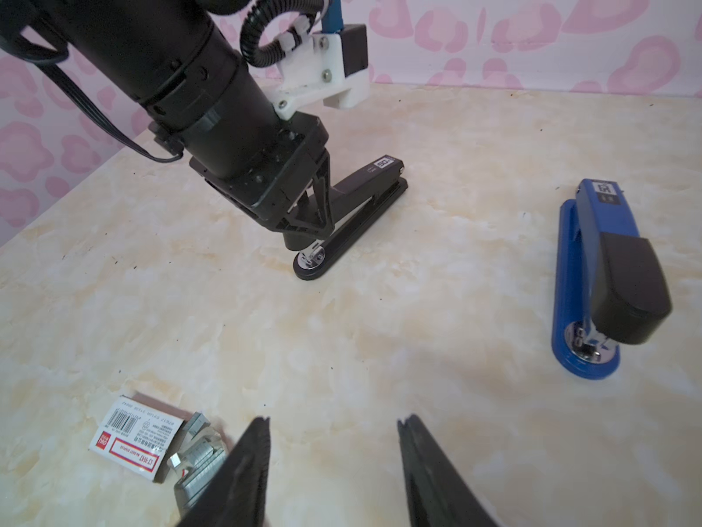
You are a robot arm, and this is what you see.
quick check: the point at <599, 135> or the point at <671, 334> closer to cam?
The point at <671, 334>
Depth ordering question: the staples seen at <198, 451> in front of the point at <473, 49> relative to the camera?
Yes
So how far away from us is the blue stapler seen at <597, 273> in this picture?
Roughly 7.6 inches
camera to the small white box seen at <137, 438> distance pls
Roughly 8.4 inches
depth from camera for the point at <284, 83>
Roughly 7.5 inches
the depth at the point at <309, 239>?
Roughly 10.2 inches
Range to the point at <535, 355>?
Roughly 8.7 inches
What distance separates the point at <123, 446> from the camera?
Roughly 8.4 inches
